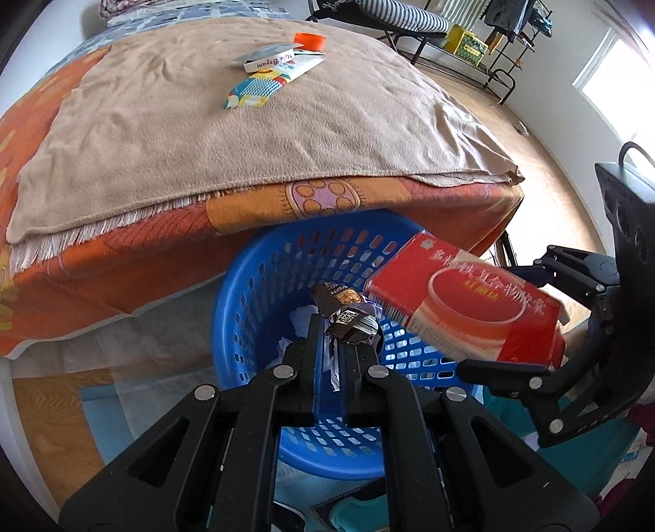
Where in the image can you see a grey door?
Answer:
I can't see the grey door here.
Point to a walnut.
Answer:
There isn't a walnut in this view.
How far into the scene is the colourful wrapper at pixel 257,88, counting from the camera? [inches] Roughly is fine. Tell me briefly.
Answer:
Maybe 7 inches.
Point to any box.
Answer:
470,310
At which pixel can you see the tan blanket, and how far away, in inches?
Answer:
229,135, 7 inches
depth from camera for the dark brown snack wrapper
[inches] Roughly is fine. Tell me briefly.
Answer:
Close to 4 inches.
